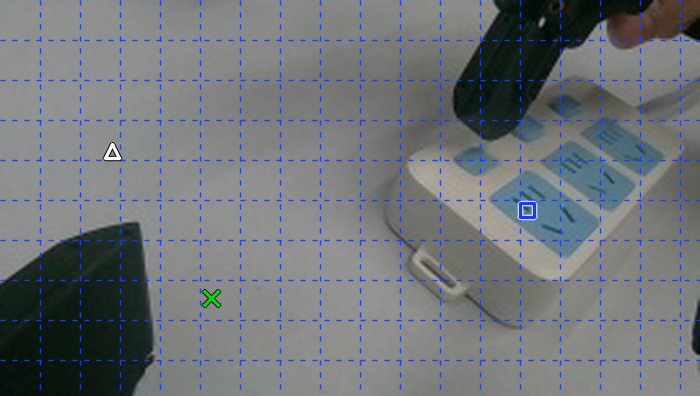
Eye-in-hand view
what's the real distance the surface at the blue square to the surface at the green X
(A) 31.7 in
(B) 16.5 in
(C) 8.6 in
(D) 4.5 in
D
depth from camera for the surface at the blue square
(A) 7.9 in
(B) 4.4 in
A
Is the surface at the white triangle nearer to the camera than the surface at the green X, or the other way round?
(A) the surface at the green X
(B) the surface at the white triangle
A
